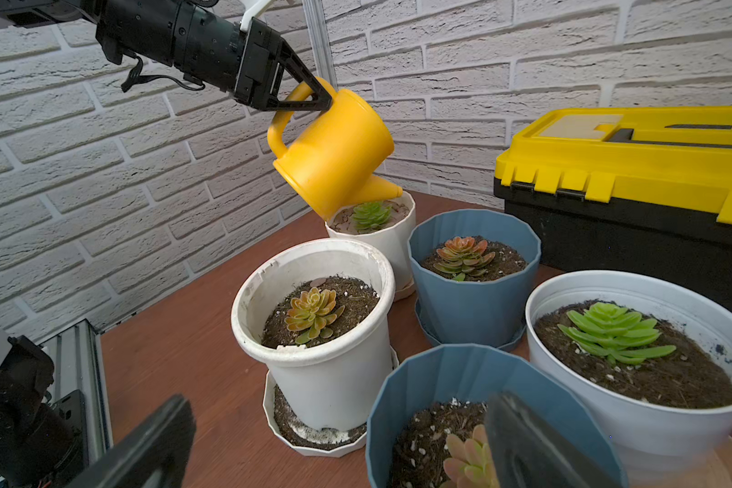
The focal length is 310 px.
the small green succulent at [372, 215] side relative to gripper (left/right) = right
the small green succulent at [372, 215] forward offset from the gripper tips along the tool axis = 358 millimetres
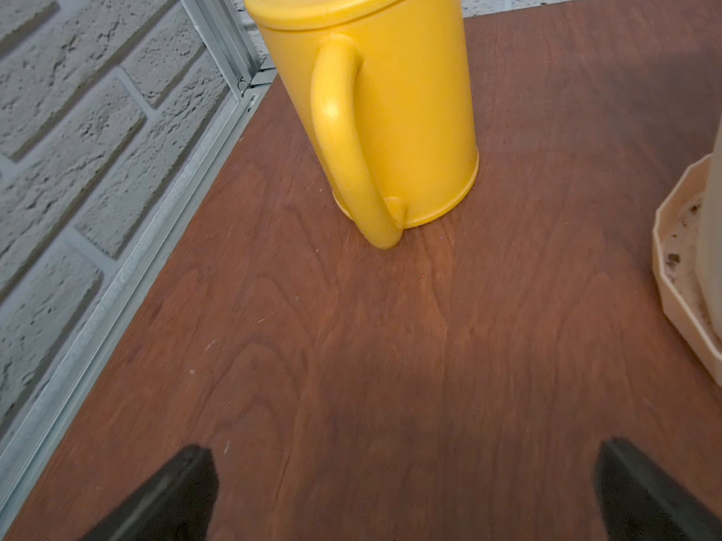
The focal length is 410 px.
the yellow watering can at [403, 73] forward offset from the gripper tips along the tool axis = 118 millimetres
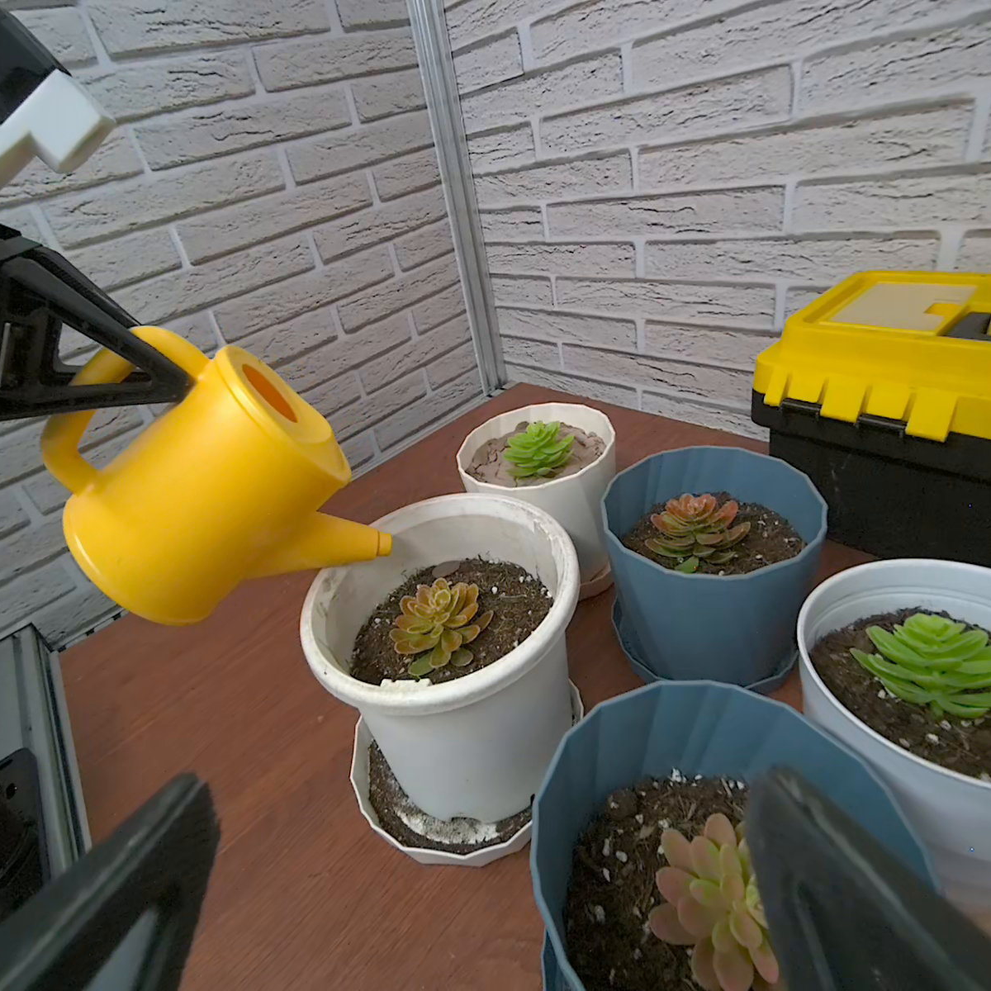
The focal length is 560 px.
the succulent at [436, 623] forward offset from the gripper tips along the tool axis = 213 millimetres
